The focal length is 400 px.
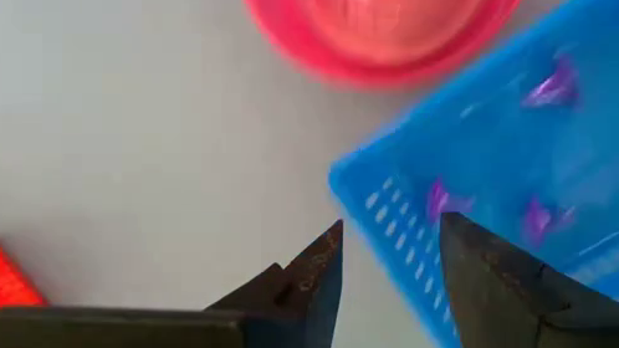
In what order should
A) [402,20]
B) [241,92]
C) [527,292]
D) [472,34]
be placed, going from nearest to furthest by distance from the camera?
[527,292] < [472,34] < [402,20] < [241,92]

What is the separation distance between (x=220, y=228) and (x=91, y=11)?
0.147 metres

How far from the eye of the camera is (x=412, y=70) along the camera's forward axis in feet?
0.550

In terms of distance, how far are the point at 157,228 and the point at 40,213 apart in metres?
0.087

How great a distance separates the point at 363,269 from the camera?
21.5 centimetres

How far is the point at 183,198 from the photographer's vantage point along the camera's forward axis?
0.241m

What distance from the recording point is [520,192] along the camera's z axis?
18.3 centimetres

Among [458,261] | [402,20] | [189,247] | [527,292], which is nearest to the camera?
[527,292]

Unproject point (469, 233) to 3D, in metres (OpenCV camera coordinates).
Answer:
(0.035, 0.013, 0.085)

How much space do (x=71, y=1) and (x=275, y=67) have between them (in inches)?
5.27

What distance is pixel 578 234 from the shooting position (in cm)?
17.8

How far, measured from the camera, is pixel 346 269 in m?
0.217

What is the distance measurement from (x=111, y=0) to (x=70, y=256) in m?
0.161

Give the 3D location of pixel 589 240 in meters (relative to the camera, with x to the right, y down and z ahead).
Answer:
(0.131, 0.031, 0.177)

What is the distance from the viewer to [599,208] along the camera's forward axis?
174mm

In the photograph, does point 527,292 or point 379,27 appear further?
point 379,27

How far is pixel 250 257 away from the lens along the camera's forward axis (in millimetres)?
233

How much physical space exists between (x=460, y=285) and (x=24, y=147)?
287mm

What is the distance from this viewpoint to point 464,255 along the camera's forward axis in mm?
80

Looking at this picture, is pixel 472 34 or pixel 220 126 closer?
pixel 472 34

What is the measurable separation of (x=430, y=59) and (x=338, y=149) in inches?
2.53

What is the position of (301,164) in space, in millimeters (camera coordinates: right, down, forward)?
(-4, -5, 216)

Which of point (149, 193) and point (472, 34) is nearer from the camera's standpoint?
point (472, 34)
